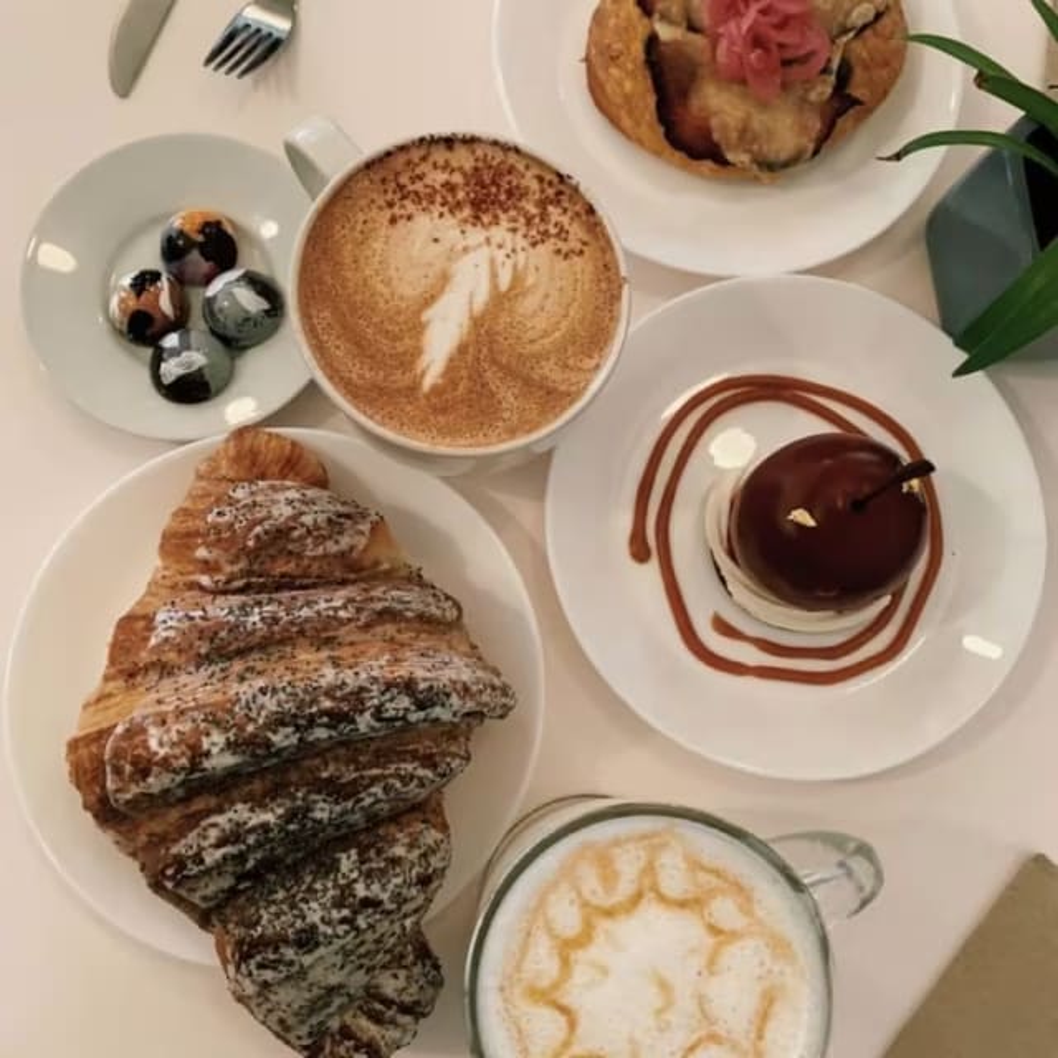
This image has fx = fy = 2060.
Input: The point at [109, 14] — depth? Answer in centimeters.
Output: about 73.3 centimeters
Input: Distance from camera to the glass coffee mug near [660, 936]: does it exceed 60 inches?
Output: no
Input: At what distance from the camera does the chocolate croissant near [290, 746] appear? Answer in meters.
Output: about 0.619 meters
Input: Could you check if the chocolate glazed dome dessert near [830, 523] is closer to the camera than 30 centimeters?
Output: no
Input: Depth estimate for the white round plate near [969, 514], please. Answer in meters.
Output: about 0.727 meters
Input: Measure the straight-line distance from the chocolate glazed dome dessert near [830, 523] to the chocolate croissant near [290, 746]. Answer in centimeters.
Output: about 18.9 centimeters
